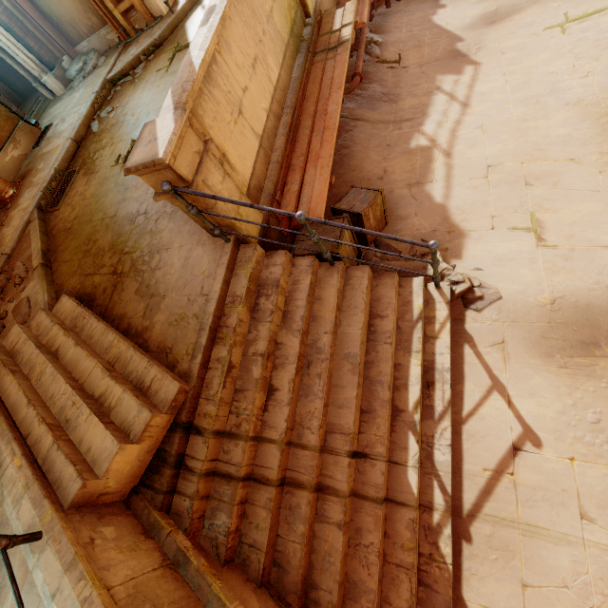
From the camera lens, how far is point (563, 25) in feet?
20.4

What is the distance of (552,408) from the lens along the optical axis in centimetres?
309

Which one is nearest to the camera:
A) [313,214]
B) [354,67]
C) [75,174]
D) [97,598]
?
[97,598]

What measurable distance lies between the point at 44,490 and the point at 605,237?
644 cm

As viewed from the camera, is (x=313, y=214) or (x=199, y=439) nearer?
(x=199, y=439)

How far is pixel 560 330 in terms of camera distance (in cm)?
339

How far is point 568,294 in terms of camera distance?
3557 millimetres

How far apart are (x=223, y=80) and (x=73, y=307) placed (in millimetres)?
3530

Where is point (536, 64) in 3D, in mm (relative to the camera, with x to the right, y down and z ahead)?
(4596, -4747, 6016)

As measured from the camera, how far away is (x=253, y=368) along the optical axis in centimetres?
321

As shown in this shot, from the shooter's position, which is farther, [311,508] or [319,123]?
[319,123]

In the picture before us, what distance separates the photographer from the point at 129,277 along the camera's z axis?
418 cm

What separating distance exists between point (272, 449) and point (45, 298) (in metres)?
4.25

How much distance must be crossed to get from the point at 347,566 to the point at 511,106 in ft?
24.4

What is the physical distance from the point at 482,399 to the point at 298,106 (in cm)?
493

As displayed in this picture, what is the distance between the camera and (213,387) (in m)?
3.08

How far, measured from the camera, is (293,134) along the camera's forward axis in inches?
185

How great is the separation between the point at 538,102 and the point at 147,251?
277 inches

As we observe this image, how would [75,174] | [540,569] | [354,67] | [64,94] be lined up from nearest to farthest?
[540,569]
[75,174]
[354,67]
[64,94]

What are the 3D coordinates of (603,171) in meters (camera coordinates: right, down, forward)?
(4.21, -1.86, 4.27)

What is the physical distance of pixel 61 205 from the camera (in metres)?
6.09

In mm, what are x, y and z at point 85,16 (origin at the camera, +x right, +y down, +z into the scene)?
(-5622, -7378, 7805)

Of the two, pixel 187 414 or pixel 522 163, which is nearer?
pixel 187 414
